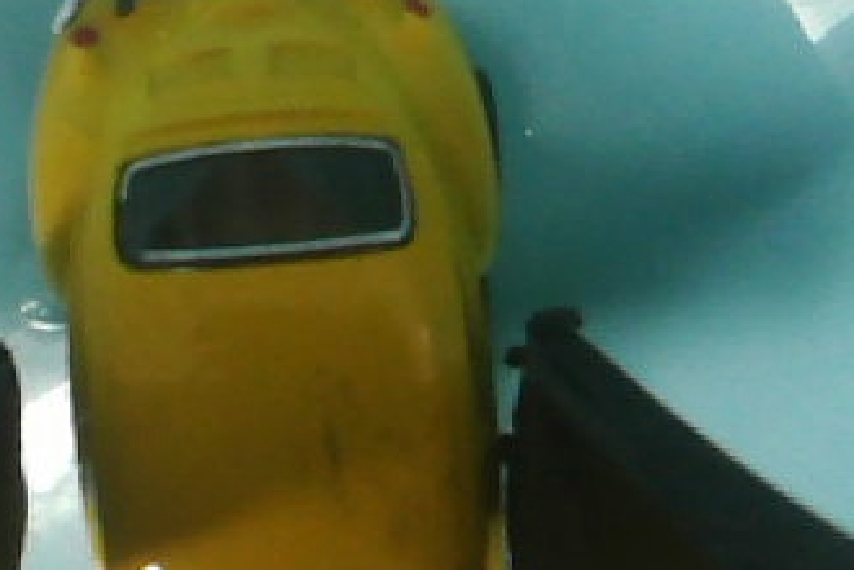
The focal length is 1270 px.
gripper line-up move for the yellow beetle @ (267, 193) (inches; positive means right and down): (0, -1)
